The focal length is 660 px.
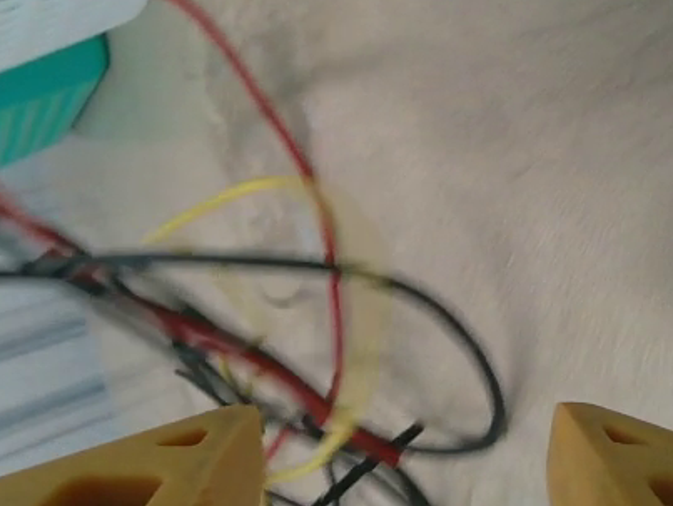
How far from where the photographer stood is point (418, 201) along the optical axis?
0.158 meters

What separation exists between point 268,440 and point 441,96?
20.4cm

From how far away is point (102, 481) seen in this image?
7.8 cm

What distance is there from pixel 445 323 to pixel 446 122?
0.163ft

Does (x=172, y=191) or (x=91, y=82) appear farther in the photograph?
(x=91, y=82)

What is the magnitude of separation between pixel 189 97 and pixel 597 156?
0.197 metres

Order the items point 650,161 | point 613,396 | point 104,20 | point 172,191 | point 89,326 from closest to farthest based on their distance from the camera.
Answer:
point 650,161
point 613,396
point 104,20
point 172,191
point 89,326

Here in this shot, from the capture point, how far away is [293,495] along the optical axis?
29.4 centimetres

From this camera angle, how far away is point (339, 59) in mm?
169

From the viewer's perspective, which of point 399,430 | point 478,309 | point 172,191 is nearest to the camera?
point 478,309

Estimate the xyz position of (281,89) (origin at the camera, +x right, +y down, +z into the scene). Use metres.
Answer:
(-0.017, -0.050, 0.201)

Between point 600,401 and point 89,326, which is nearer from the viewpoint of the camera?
point 600,401

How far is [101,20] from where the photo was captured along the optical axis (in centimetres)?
25.1

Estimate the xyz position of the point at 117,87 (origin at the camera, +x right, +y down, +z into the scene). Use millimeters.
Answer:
(-116, -89, 358)

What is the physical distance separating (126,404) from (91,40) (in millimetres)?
375

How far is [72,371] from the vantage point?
748mm

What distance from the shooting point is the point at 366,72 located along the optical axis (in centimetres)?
16.1

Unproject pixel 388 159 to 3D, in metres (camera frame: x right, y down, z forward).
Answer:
(0.013, -0.023, 0.163)

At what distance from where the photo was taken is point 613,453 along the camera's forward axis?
0.075 m

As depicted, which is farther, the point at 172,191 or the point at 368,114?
the point at 172,191

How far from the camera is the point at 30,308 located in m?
0.733

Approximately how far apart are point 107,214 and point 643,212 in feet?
1.365

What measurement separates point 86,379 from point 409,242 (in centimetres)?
66.9
